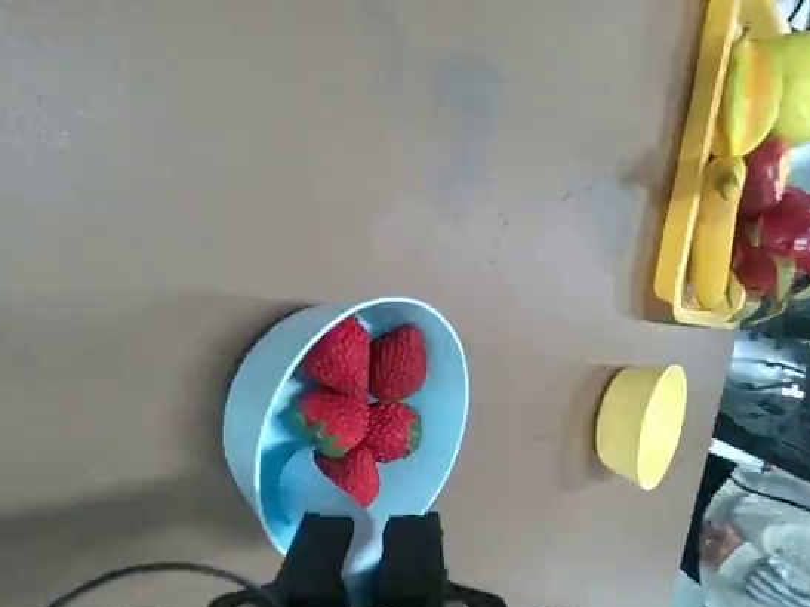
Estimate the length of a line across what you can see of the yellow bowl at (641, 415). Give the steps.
Actual span ≈ 10.0 cm
Edges: (626, 477), (653, 367)
Span in pixels = √((653 - 626)² + (477 - 367)²) = 113 px
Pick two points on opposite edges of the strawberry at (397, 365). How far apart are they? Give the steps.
Actual span ≈ 3.2 cm
Edges: (397, 327), (397, 398)
Span in pixels = 398 - 327 = 71 px
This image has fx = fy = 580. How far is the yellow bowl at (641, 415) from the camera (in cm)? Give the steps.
Distance from the camera = focal length · actual span / span in pixels = 580 · 10.0 / 113 = 51.3 cm
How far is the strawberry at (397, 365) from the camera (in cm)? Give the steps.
Distance from the camera = focal length · actual span / span in pixels = 580 · 3.2 / 71 = 26.1 cm
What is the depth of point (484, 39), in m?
0.31
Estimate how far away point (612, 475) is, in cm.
58.9
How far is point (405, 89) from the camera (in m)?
0.28
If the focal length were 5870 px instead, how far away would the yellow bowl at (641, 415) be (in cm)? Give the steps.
Distance from the camera = focal length · actual span / span in pixels = 5870 · 10.0 / 113 = 519.5 cm
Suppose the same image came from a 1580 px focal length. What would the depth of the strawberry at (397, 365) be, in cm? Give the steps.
Distance from the camera = focal length · actual span / span in pixels = 1580 · 3.2 / 71 = 71.2 cm
